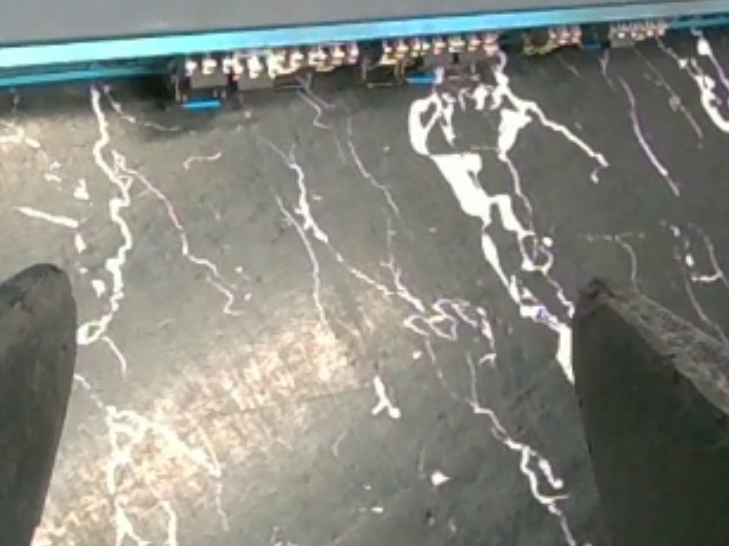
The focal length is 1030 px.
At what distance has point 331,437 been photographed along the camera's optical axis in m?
0.346

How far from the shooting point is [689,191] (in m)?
0.431

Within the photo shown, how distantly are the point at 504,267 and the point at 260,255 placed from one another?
9.8cm

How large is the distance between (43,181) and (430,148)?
13.8 centimetres

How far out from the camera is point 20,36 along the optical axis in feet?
0.851

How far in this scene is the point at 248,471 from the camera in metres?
0.331

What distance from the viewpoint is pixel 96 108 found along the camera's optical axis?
1.023ft

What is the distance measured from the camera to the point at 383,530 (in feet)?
1.162

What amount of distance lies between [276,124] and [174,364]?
0.086 meters

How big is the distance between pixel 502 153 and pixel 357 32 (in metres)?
0.098

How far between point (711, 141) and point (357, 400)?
0.200 metres

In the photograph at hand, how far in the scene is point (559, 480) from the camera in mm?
390

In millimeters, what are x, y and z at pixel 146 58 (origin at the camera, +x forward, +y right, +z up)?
(280, -61, 60)

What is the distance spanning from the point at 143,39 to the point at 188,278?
82 millimetres

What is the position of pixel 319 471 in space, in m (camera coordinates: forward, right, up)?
(0.343, -0.015, -0.064)

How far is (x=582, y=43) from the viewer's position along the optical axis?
1.248 ft

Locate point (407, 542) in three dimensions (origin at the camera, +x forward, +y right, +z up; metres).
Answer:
(0.358, 0.014, -0.090)

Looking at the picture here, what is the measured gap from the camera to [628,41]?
378mm
